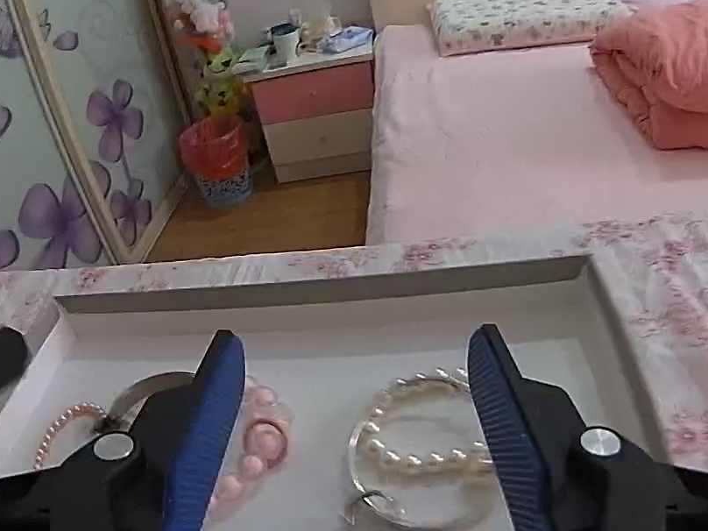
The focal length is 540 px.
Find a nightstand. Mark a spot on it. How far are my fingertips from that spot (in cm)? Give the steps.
Where the fingertips would meet: pixel (362, 353), depth ≈ 12.9 cm
Nightstand: pixel (312, 102), depth ≈ 190.5 cm
Ahead = object depth − fingertip depth = 190.5 − 12.9 = 177.6 cm
Right of the fingertips ≈ -16.2 cm
Down from the fingertips ≈ -39.6 cm
Distance = √(ahead² + right² + down²) = √(177.6² + (-16.2)² + (-39.6)²) = 182.7 cm
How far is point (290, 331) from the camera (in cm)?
29.1
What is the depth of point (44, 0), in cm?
135.4
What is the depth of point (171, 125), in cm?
215.7
